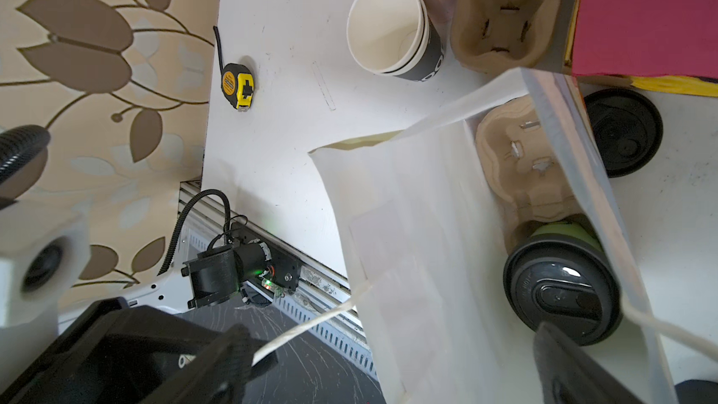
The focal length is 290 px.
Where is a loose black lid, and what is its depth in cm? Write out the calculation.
Position in the image: (624, 140)
Edge pixels: (616, 88), (640, 168)
Apparent span = √((640 − 616)² + (168 − 88)²) = 84 px
Real span ≈ 8.2 cm
Distance = focal length × real span ÷ apparent span = 290 × 8.2 ÷ 84 = 28.3 cm
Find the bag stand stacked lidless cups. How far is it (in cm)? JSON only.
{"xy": [390, 30], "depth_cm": 29.9}
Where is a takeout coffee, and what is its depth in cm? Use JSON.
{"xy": [562, 286], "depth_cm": 25.4}
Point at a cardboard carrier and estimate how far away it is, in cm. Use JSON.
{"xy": [522, 167], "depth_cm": 33.1}
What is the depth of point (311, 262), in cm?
53.2
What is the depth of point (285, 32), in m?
0.52
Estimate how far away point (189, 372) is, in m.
0.07
